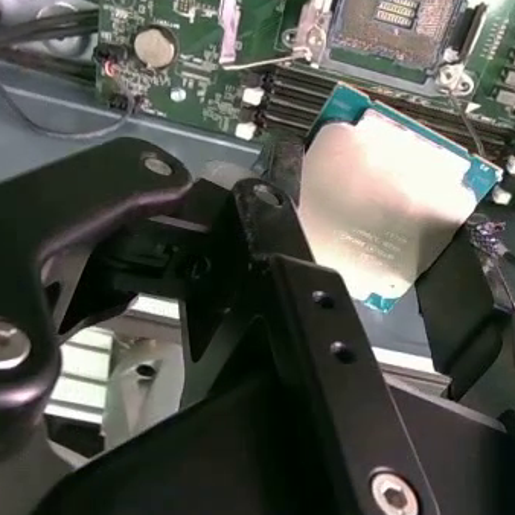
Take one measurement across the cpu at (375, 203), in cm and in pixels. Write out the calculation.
Actual size ≈ 4.2 cm
Endpoints: (302, 162), (447, 244)
Apparent size = √((447 - 302)² + (244 - 162)²) = 167 px
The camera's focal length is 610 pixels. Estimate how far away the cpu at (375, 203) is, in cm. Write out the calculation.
Depth = focal length · actual size / apparent size = 610 · 4.2 / 167 = 15.3 cm
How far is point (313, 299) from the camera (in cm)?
8.5
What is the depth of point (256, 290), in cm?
9.1
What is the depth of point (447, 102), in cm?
32.4
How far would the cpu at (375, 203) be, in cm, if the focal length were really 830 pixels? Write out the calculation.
Depth = focal length · actual size / apparent size = 830 · 4.2 / 167 = 20.9 cm
